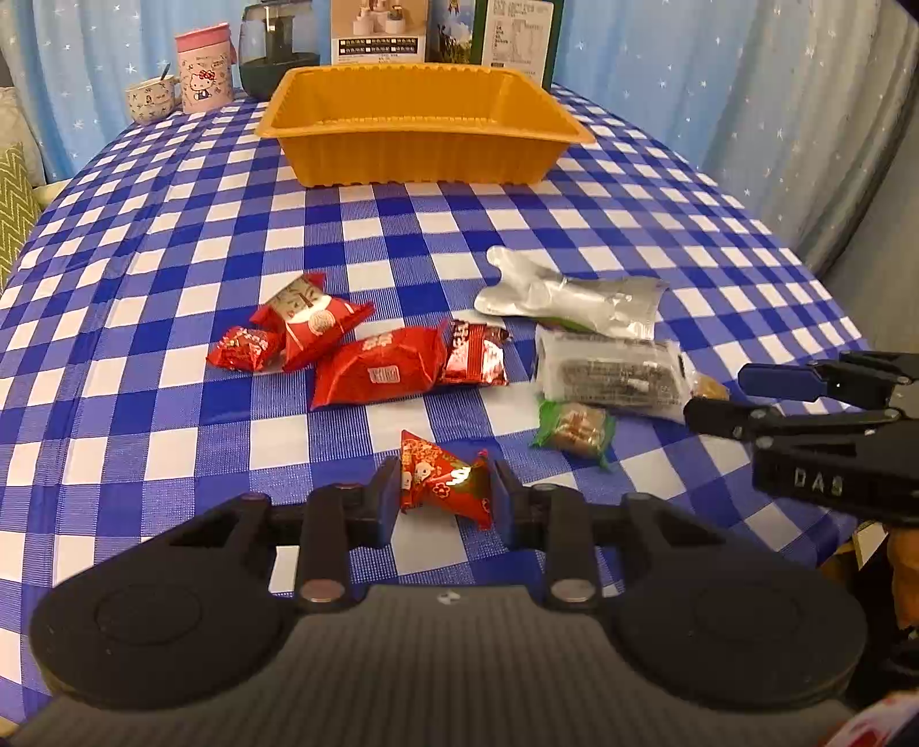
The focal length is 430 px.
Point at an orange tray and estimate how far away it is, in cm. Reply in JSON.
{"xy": [423, 124], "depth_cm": 28.2}
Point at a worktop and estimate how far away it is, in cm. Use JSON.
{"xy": [173, 230], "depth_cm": 28.2}
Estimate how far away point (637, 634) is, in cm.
4.7
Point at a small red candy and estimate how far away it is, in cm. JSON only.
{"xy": [446, 480], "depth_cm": 16.0}
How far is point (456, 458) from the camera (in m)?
0.17
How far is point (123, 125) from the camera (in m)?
0.75
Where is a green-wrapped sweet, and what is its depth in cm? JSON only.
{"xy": [575, 432], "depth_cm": 18.5}
